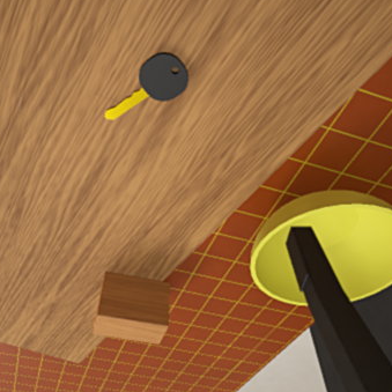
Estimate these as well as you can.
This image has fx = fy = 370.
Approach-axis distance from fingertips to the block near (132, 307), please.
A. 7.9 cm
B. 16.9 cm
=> A
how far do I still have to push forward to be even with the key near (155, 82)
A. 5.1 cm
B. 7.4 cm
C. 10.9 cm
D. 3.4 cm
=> C
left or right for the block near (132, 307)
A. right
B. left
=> B
